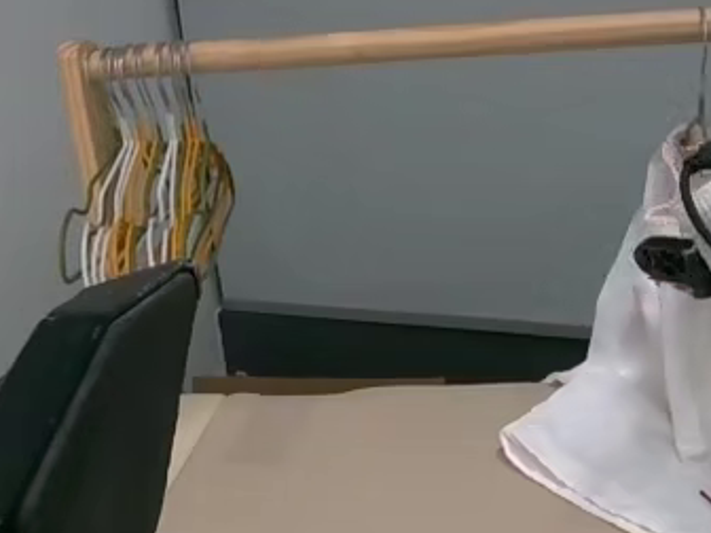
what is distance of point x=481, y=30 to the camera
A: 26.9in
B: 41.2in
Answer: A: 26.9in
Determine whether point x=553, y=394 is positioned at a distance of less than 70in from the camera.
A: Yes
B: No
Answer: A: Yes
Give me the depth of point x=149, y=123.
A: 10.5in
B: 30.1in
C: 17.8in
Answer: B: 30.1in
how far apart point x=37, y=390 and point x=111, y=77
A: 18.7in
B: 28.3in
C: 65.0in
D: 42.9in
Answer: B: 28.3in
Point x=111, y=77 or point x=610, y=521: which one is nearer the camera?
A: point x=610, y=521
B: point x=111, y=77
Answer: A: point x=610, y=521
